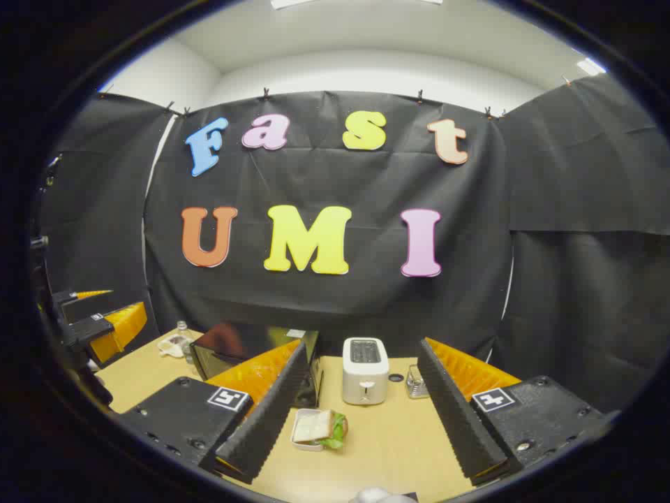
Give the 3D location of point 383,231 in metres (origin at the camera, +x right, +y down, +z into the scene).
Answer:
(0.185, -0.087, 0.841)

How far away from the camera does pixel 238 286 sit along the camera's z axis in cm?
85.7

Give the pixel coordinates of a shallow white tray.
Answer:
(299, 436)

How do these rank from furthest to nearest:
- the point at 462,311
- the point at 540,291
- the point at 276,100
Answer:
the point at 276,100
the point at 462,311
the point at 540,291

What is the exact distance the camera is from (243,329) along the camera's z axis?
1.942ft

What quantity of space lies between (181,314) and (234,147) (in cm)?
93.4

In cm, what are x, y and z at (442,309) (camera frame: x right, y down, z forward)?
(42.4, 26.0, 78.8)

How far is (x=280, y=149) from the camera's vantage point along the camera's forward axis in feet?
2.964

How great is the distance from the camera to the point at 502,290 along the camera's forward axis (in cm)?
74.2

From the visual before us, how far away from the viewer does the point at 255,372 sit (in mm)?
97

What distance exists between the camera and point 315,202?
89.0 cm

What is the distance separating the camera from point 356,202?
2.873 feet

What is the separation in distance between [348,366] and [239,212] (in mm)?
772

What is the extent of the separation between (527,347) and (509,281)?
34.6cm

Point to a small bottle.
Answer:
(181, 339)

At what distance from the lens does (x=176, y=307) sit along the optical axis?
0.875 metres

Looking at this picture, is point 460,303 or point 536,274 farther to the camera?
point 460,303

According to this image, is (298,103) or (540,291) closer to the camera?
(540,291)

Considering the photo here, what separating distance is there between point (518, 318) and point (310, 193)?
103.3 cm
